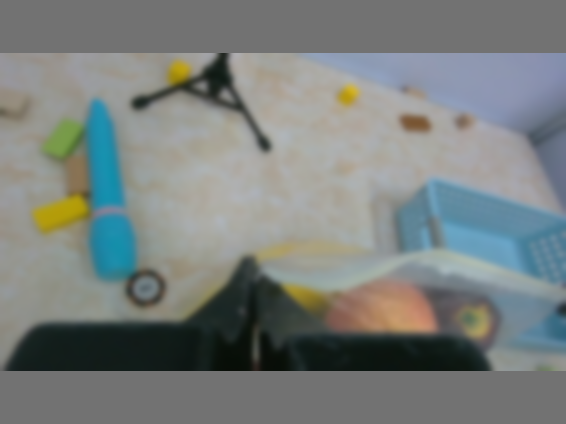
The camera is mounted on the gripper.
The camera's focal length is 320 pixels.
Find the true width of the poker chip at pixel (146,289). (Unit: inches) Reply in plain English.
For the poker chip at pixel (146,289), the width is 1.6 inches.

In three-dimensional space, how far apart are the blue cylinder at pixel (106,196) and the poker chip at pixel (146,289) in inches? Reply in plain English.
From the blue cylinder at pixel (106,196) to the poker chip at pixel (146,289) it is 4.2 inches.

